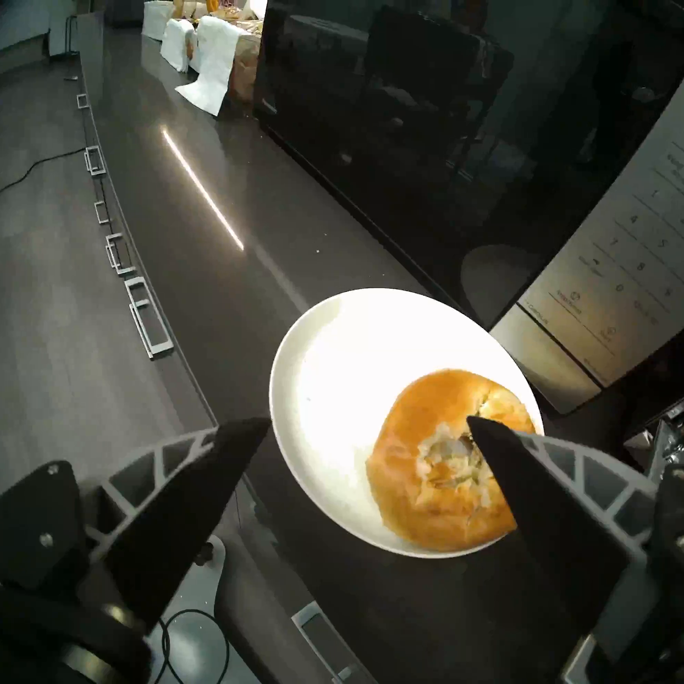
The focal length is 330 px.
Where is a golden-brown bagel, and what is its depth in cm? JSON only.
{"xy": [438, 497], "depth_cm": 15.4}
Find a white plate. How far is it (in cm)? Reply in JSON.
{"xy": [346, 359], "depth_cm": 23.1}
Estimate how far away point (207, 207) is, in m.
0.297
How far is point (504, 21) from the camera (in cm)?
17.1
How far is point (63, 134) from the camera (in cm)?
174.1
